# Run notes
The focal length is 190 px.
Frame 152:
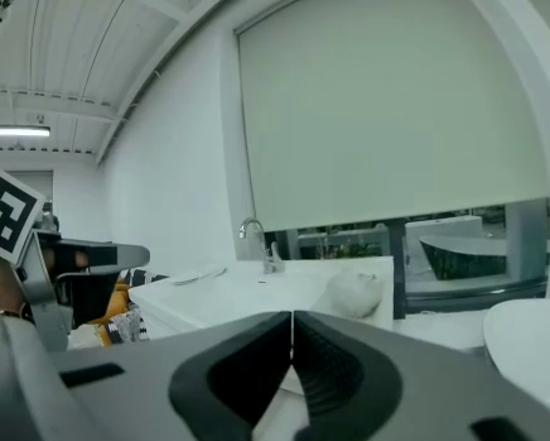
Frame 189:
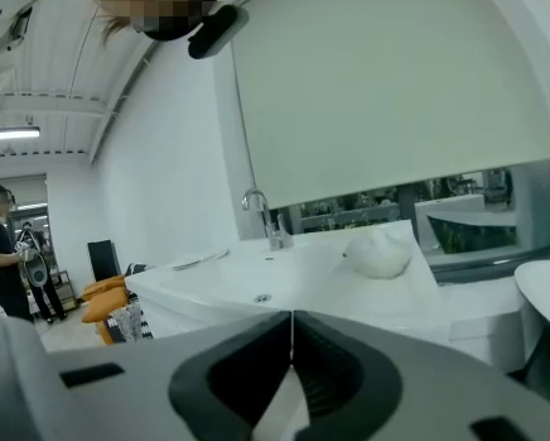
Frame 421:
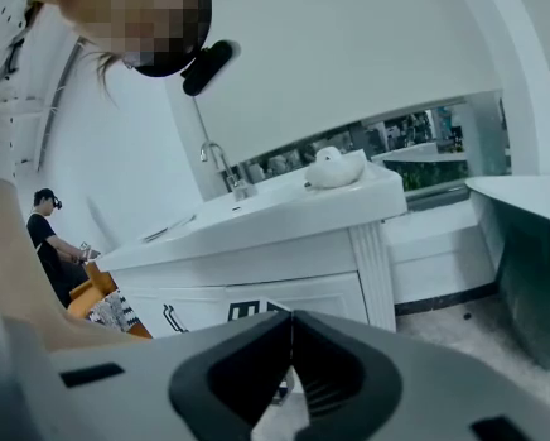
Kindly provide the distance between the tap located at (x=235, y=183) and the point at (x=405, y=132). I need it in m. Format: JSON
{"value_m": 1.399}
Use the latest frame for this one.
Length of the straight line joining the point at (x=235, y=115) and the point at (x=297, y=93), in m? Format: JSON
{"value_m": 0.342}
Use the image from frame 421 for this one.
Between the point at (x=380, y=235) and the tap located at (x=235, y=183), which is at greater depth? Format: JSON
{"value": "tap located at (x=235, y=183)"}
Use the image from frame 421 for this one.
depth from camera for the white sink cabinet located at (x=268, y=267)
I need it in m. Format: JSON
{"value_m": 0.350}
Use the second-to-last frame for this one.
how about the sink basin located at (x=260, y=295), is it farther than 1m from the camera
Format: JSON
{"value": false}
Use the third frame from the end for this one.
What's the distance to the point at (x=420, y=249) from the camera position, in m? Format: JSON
{"value_m": 1.311}
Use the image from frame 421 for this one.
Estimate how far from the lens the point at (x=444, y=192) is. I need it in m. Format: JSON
{"value_m": 0.850}
